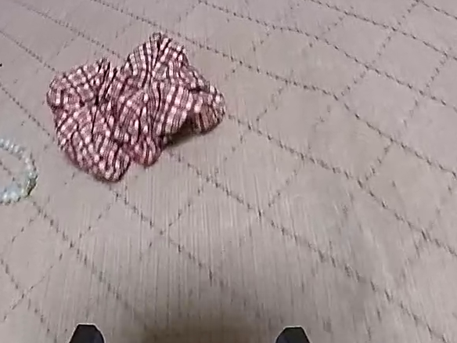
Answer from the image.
<question>Given a 2 in finger opening, is the red checked scrunchie narrow enough?</question>
<answer>nope</answer>
<question>Please say which way the red checked scrunchie must be moved horizontally for it to be centred in this photo.</question>
<answer>right</answer>
